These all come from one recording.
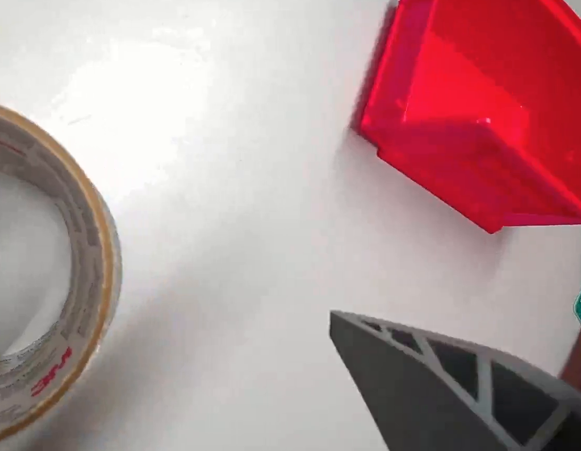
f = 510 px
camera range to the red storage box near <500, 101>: 35.8 centimetres
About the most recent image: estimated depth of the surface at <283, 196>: 26.4 centimetres
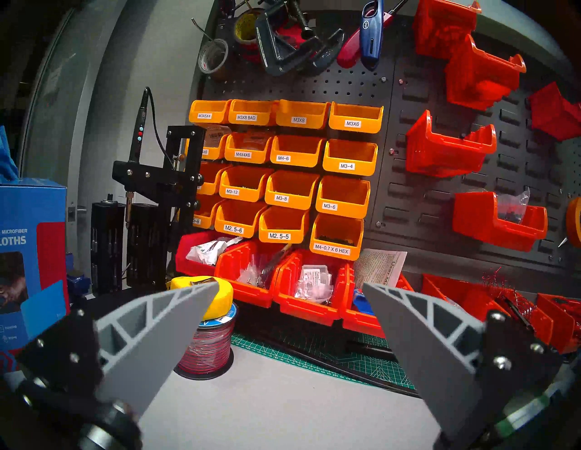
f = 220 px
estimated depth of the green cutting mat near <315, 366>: 34.0 centimetres
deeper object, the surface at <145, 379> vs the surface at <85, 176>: the surface at <85, 176>
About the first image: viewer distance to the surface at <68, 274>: 20.3 centimetres
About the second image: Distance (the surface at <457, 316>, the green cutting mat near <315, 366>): 34.1 centimetres
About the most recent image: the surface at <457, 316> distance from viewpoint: 6.5 centimetres
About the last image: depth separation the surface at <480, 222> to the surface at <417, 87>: 10.6 centimetres
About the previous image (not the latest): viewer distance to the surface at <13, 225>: 19.0 centimetres
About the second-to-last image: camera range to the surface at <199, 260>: 23.7 centimetres
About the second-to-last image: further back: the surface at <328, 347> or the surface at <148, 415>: the surface at <328, 347>
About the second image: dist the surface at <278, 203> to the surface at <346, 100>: 26.8 centimetres
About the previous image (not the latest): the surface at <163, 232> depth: 22.8 centimetres
